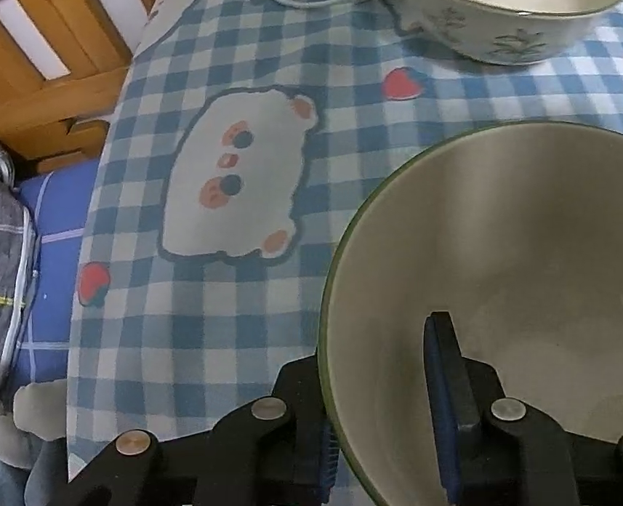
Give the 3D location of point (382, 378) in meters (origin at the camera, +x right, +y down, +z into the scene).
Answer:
(0.017, 0.031, 0.107)

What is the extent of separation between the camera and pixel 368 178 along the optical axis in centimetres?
20.3

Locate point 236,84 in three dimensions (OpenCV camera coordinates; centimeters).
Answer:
(-4.4, -9.3, 23.7)

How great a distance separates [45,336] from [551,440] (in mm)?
654

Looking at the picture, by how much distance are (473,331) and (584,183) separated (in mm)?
60

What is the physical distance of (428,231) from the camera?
125 mm

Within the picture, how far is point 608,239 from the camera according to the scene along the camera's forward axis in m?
0.12

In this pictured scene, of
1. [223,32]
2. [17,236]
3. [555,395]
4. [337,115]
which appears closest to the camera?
[555,395]

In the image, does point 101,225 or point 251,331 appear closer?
point 251,331

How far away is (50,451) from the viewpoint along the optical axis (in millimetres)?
377

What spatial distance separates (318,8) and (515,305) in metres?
0.21

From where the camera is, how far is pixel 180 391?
7.18 inches

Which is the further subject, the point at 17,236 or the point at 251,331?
the point at 17,236

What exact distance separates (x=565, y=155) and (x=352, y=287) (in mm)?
78

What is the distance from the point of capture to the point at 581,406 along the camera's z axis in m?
0.12

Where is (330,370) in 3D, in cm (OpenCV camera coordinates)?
(0.3, 2.4, 8.8)

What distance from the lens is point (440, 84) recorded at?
0.706 feet

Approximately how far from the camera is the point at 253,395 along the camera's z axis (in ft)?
0.58

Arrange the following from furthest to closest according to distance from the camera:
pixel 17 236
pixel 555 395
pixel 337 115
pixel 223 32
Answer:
pixel 17 236 > pixel 223 32 > pixel 337 115 > pixel 555 395

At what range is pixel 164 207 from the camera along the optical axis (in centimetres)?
21.6

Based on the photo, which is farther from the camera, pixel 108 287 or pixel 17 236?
pixel 17 236

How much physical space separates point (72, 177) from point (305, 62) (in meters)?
0.55

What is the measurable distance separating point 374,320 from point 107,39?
537mm
